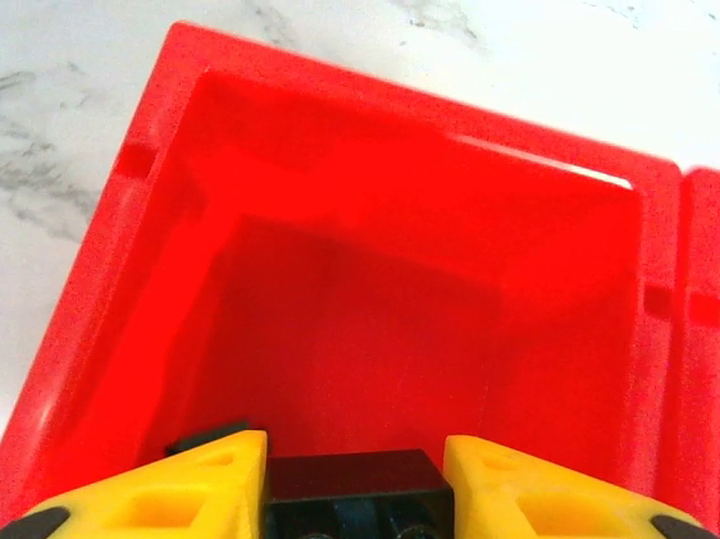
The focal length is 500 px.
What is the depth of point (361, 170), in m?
0.13
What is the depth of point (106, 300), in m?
0.09
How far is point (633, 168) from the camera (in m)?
0.11
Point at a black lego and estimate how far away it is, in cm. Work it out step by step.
Position in the image: (356, 526)
Edge pixels: (263, 532), (452, 532)
Apparent size = 452 - 263 = 189 px
Real size ~ 3.1 cm
Distance from the camera = focal length * real size / apparent size = 500 * 3.1 / 189 = 8.2 cm
